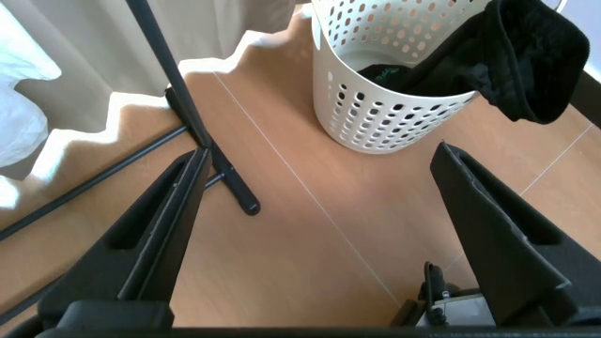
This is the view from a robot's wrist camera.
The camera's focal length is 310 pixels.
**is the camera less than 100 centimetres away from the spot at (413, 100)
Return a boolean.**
true

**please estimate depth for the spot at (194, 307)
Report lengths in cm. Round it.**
68 centimetres

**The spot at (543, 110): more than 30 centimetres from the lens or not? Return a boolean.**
true

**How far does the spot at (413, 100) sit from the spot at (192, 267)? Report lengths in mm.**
586 millimetres

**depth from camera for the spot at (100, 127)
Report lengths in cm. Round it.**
76 centimetres

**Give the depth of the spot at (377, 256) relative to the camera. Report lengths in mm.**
742 millimetres

